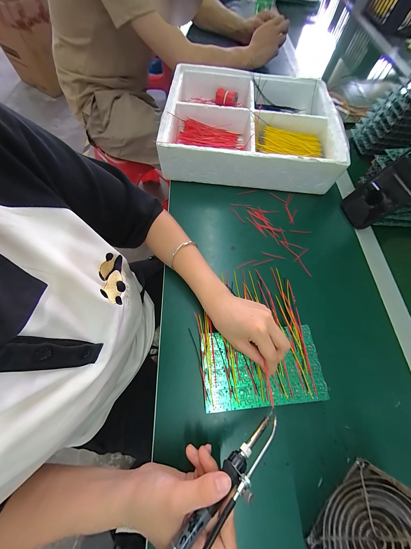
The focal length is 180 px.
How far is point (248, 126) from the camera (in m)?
0.408
